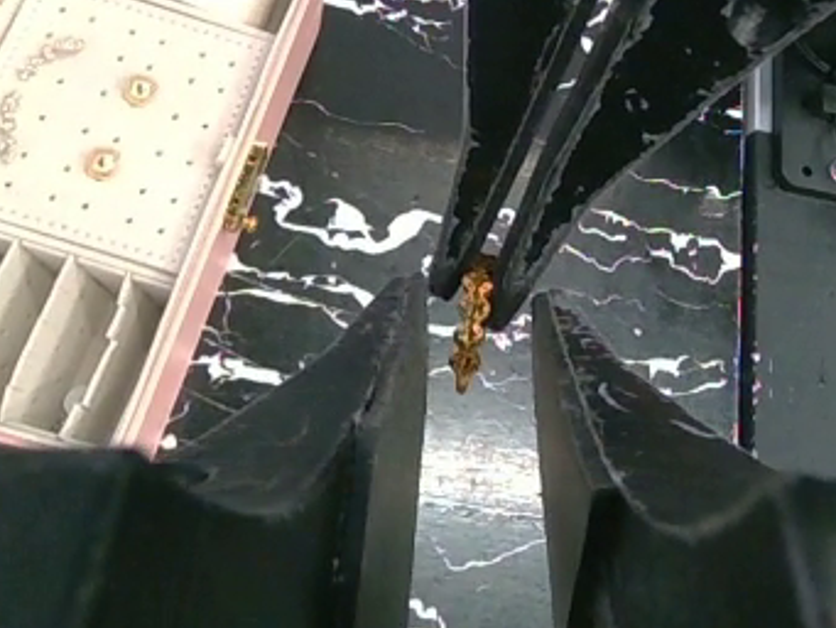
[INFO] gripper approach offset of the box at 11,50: 0.191 m
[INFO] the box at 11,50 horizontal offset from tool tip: left by 0.184 m
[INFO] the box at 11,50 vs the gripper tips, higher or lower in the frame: higher
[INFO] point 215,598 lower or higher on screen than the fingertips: lower
